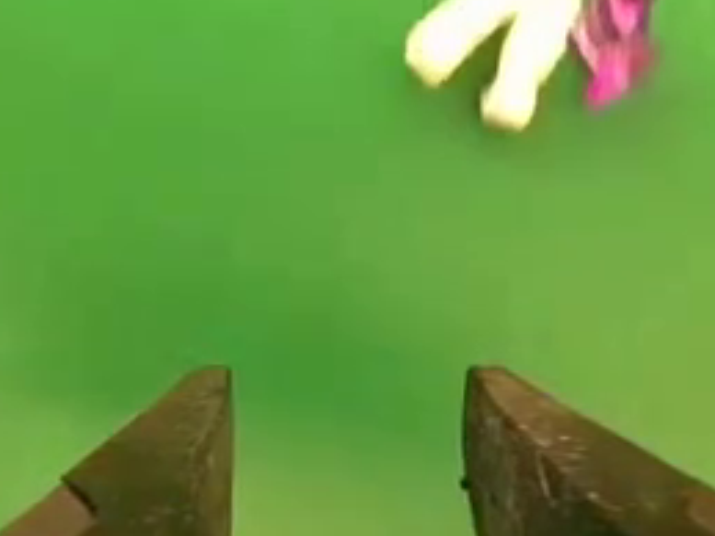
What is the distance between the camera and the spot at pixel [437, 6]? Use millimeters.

230

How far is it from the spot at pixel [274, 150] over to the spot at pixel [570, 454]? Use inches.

6.2

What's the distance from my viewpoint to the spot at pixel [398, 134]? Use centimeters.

22.9

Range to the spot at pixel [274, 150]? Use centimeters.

22.6

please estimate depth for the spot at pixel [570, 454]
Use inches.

3.2

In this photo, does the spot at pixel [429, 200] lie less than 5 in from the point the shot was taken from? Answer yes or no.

no

